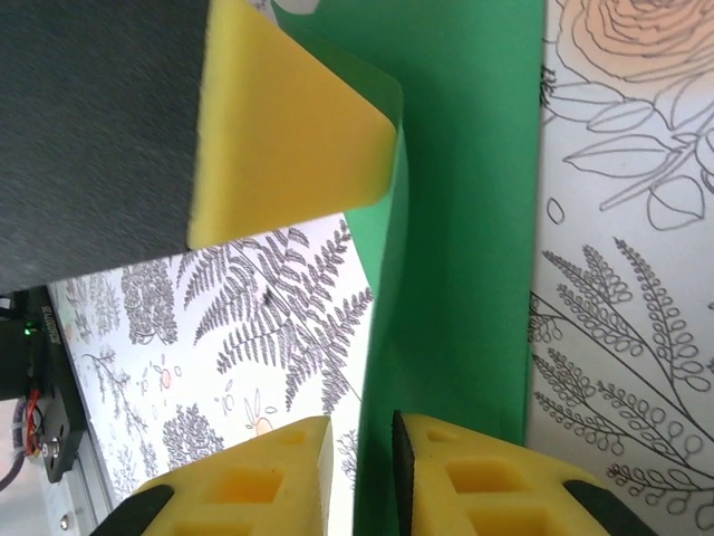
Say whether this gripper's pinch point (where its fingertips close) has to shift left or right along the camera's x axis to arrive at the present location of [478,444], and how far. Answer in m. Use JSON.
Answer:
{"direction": "right", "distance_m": 0.019}

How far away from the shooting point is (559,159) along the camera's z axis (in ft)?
0.296

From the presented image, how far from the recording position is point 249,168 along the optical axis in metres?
0.062

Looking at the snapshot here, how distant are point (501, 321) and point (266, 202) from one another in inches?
2.30

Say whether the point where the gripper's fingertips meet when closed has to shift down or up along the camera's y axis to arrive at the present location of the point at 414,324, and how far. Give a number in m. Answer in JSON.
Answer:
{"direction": "up", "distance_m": 0.021}

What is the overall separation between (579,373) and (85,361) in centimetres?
31.6

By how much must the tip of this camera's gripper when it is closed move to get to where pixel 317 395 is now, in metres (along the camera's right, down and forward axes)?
(-0.015, 0.005, 0.045)

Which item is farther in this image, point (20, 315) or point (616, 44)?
point (20, 315)

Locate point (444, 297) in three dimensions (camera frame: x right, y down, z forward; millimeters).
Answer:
(20, 7, 104)

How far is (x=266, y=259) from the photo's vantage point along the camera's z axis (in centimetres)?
15.8

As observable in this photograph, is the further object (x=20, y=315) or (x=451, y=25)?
(x=20, y=315)

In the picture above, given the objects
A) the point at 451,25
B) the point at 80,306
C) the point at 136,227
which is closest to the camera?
the point at 136,227

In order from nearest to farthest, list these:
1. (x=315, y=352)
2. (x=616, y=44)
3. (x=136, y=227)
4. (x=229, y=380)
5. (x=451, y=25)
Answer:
1. (x=136, y=227)
2. (x=616, y=44)
3. (x=451, y=25)
4. (x=315, y=352)
5. (x=229, y=380)

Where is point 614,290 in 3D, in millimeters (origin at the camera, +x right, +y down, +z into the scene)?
(49, 4, 83)

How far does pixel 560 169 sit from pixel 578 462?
0.196 ft

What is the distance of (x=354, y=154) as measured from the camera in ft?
0.250

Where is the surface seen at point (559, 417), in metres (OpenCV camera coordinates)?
(0.041, 0.031, 0.089)

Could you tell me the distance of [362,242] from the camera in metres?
0.125

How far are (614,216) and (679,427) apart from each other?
1.55 inches

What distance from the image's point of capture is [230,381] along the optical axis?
0.567 feet

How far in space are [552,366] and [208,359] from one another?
0.142 meters

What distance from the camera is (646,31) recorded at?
0.264ft

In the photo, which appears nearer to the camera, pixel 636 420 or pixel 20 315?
pixel 636 420

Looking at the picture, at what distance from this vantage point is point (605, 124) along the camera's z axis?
85 mm

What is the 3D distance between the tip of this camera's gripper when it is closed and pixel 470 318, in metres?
0.035

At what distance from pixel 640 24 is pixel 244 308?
143mm

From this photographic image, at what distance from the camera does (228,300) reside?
0.175 meters
